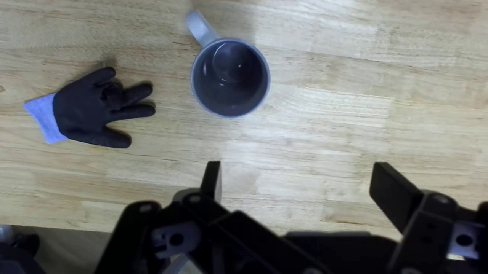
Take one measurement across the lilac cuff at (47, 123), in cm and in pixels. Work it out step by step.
Physical size ~ 7.1 cm
Endpoints: (39, 98), (53, 142)
Size in the image = sqrt((53 - 39)**2 + (142 - 98)**2) = 46 px
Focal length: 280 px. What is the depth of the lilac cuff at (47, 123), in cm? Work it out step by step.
Distance = focal length * physical size / size in the image = 280 * 7.1 / 46 = 43.2 cm
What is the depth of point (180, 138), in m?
0.456
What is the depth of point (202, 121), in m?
0.445
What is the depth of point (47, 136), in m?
0.437
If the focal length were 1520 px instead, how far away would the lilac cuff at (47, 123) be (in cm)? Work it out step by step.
Distance = focal length * physical size / size in the image = 1520 * 7.1 / 46 = 234.6 cm
